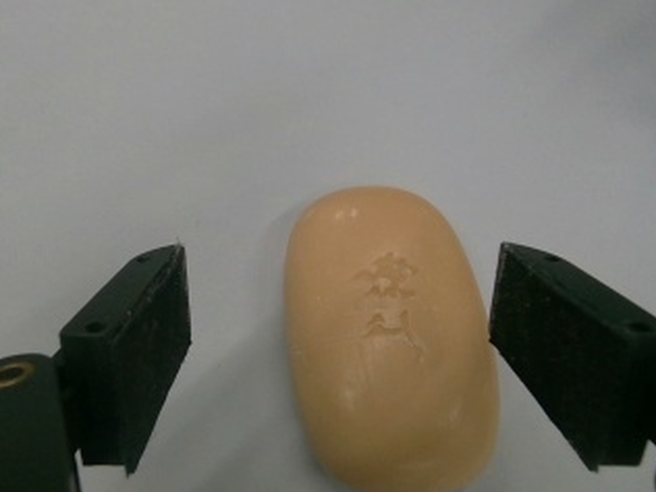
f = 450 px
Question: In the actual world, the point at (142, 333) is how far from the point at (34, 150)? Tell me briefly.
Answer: Around 5.5 in, point to point.

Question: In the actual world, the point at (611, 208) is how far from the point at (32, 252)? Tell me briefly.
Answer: Around 8.4 in, point to point.

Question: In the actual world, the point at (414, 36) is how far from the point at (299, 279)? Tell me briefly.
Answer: Around 5.7 in, point to point.

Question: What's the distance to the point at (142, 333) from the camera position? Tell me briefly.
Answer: Maybe 2.9 in.

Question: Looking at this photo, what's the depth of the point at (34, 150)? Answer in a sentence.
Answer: I'd say 6.7 in.

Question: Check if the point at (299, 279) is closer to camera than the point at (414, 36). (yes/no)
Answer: yes

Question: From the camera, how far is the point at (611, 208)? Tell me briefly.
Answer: 7.0 in.

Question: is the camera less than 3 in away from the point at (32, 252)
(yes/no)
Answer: no

